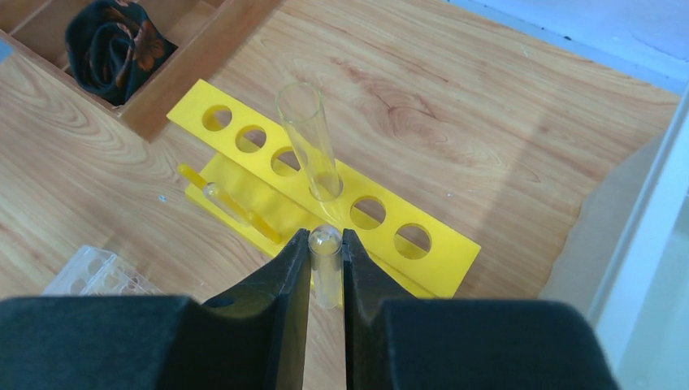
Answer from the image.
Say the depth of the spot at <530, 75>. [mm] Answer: 345
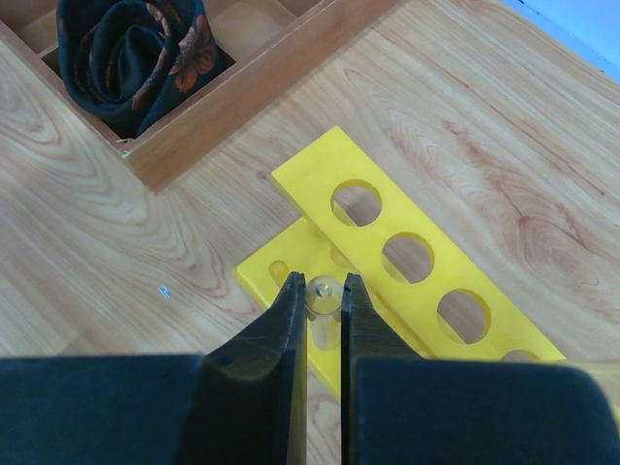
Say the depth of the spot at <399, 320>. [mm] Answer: 160
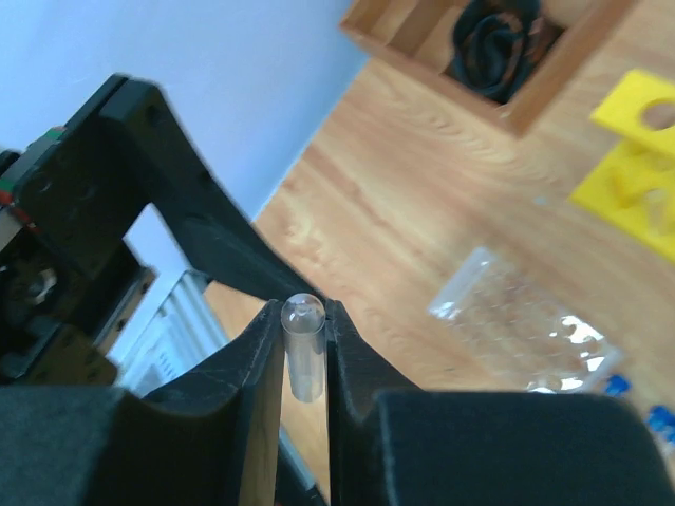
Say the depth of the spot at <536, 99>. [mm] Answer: 403
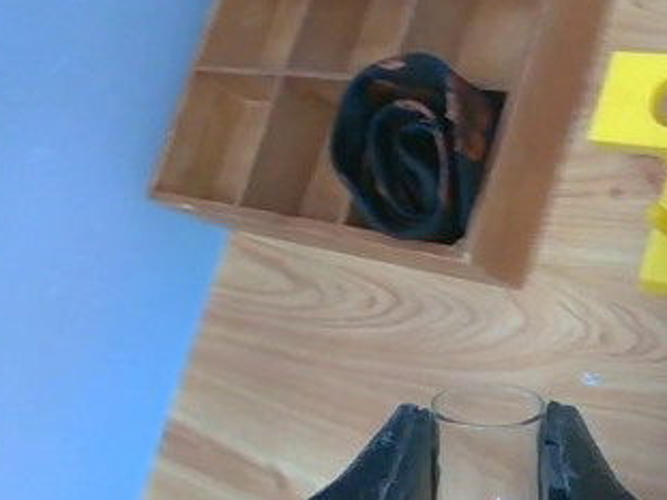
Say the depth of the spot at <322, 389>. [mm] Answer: 533
